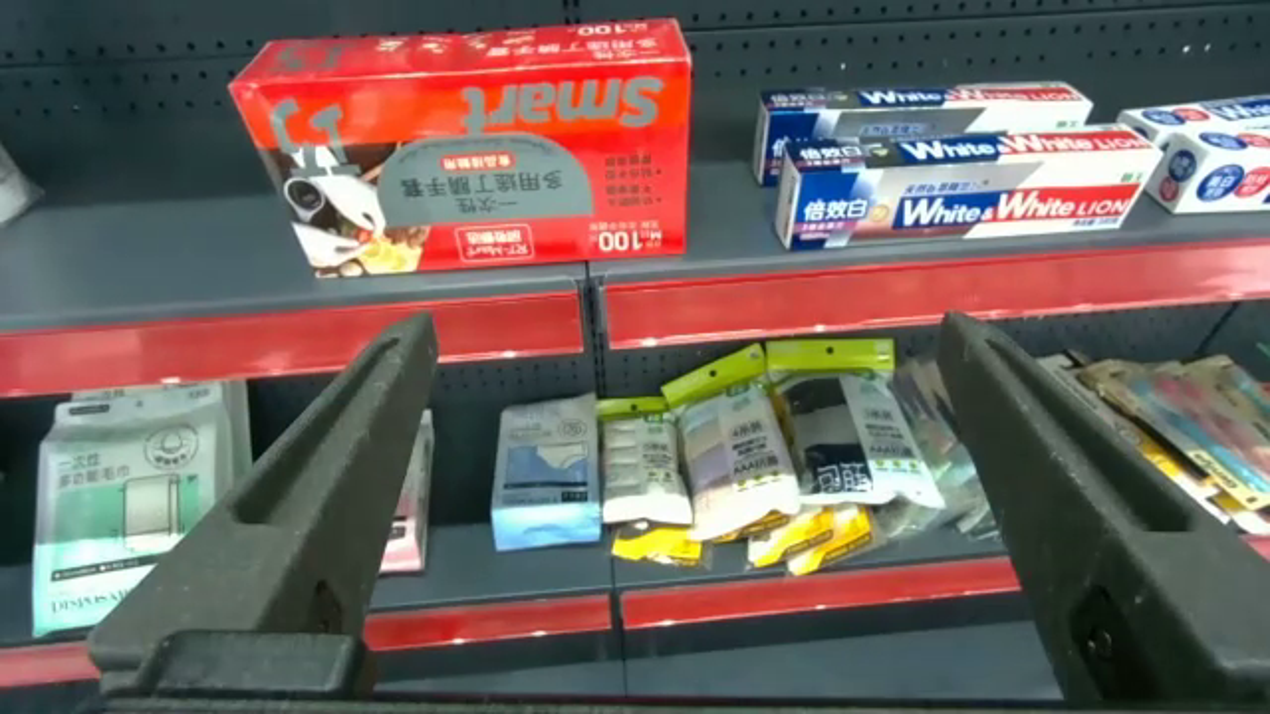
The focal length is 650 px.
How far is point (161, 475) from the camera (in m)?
0.678
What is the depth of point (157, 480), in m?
0.675
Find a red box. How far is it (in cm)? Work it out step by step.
Pixel: (469, 149)
Edges: (266, 160), (686, 137)
Span in the image = √((686 - 266)² + (160 - 137)²) = 421 px
Actual span ≈ 23.1 cm
Depth = focal length × actual span / span in the image = 650 × 23.1 / 421 = 35.7 cm
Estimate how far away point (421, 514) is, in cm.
73.3
